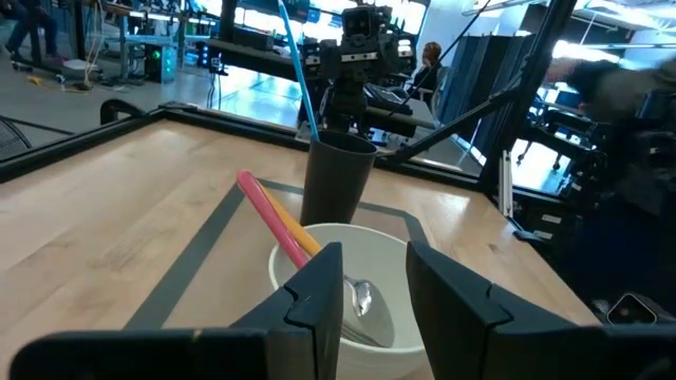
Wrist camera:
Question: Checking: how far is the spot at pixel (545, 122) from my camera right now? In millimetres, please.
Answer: 775 millimetres.

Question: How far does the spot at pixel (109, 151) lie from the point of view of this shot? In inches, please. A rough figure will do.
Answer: 20 inches.

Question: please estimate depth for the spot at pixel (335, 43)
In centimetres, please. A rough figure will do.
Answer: 52 centimetres.

